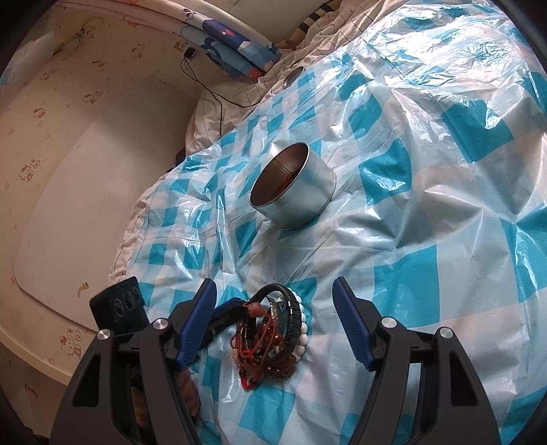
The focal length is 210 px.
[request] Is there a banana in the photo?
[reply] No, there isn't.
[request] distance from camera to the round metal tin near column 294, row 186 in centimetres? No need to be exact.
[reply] 20 cm
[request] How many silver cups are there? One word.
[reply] One
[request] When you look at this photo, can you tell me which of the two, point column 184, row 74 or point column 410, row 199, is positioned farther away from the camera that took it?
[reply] point column 184, row 74
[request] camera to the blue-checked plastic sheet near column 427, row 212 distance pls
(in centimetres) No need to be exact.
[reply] 12 cm
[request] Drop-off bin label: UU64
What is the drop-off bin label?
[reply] The drop-off bin label is UU64.
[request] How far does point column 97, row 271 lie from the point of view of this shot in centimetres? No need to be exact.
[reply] 58 cm
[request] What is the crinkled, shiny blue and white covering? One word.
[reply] Sheet
